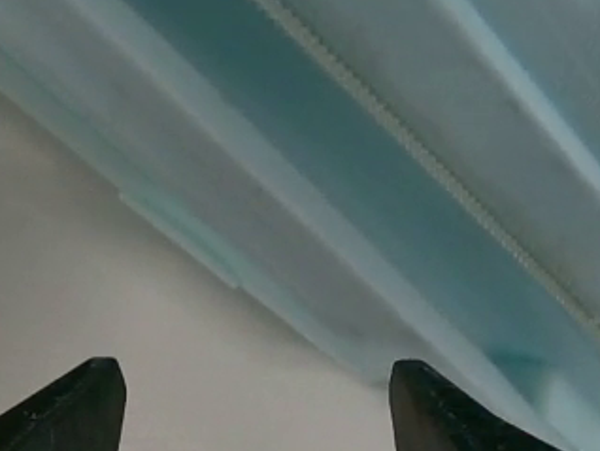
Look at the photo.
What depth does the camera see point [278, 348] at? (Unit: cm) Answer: ~23 centimeters
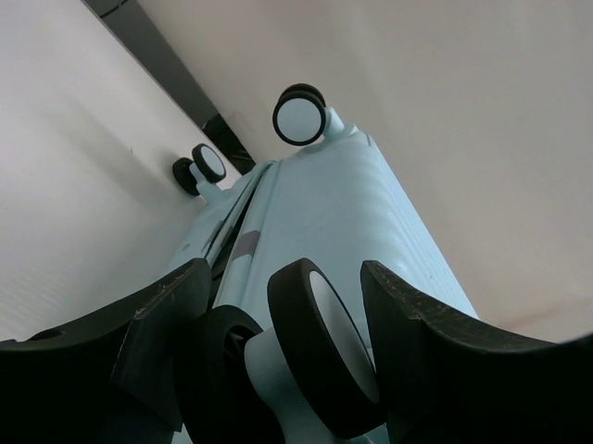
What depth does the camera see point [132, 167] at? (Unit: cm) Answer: ~42 centimeters
